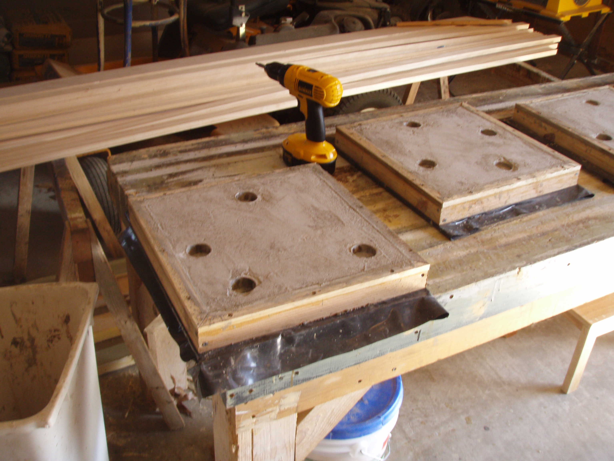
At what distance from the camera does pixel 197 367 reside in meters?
0.79

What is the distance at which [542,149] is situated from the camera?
1.29m

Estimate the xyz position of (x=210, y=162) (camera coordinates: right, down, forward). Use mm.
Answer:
(-265, -185, 1348)

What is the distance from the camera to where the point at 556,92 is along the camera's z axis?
1.85 metres

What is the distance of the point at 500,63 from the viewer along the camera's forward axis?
7.60ft

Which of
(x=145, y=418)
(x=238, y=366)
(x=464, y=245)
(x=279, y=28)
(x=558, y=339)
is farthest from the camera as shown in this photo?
(x=279, y=28)

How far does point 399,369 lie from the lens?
1086mm

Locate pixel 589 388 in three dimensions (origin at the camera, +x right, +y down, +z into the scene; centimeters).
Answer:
(111, 62, 194)

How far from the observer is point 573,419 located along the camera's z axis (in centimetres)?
182

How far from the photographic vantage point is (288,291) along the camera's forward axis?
2.76 ft

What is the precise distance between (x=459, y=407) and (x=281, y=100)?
4.44 feet

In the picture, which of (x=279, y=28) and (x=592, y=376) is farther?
(x=279, y=28)

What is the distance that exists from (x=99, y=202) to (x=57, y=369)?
1.08 metres

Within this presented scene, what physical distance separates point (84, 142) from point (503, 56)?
1917 mm

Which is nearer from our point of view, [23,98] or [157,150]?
[157,150]

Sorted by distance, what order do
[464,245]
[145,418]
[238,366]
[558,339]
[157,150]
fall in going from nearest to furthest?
[238,366] → [464,245] → [157,150] → [145,418] → [558,339]

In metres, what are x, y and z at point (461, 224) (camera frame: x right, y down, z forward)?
(0.36, -0.01, 1.14)

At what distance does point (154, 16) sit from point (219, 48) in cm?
48

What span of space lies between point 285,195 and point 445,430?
117 cm

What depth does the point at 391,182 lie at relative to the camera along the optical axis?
1248mm

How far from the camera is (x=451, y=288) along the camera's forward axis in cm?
97

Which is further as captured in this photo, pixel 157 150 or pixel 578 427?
pixel 578 427

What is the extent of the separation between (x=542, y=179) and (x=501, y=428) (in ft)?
3.38
